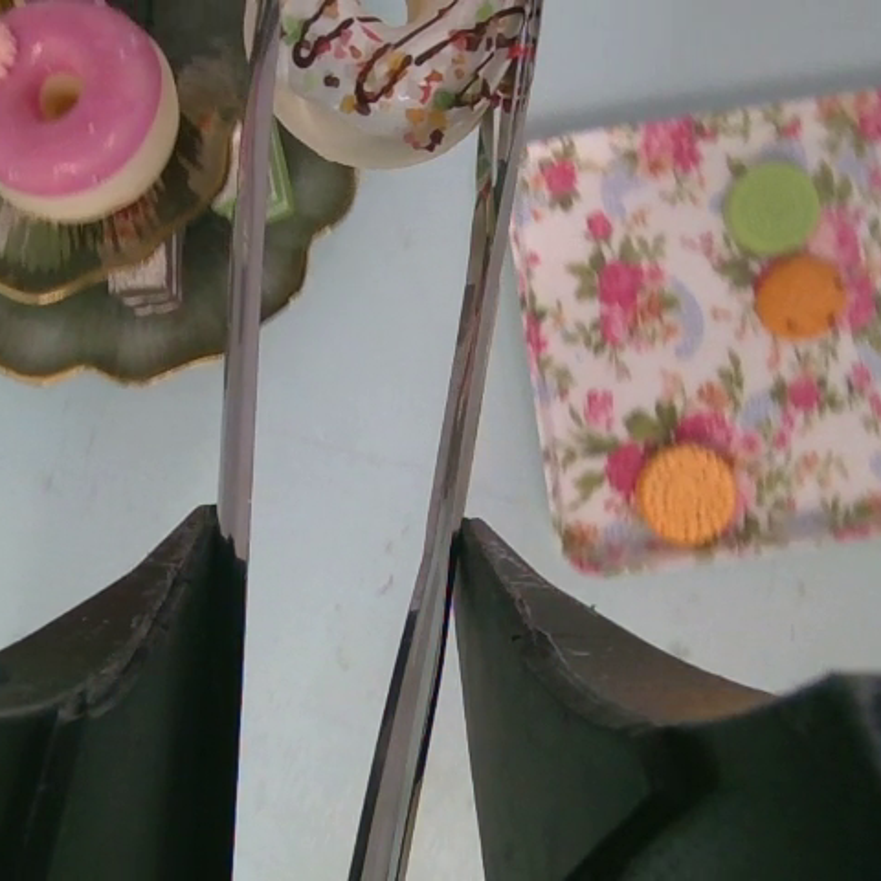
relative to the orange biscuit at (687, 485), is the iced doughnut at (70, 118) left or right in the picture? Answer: left
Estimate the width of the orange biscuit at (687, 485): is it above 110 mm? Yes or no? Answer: no
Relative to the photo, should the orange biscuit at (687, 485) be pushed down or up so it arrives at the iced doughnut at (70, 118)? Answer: up
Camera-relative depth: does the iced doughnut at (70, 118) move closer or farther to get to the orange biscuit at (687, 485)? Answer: farther
